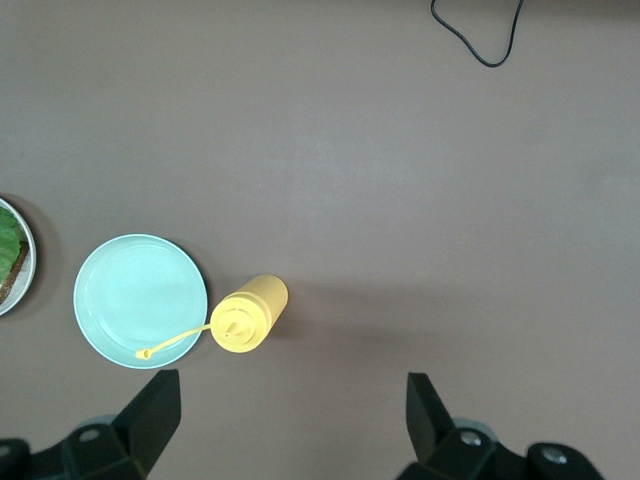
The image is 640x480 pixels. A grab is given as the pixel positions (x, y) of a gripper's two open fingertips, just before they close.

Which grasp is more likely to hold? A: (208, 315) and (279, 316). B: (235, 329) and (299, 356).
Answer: A

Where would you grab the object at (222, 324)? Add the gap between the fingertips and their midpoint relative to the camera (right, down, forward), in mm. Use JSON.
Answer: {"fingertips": [[216, 294], [270, 344]], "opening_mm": 82, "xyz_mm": [-88, 86, 430]}

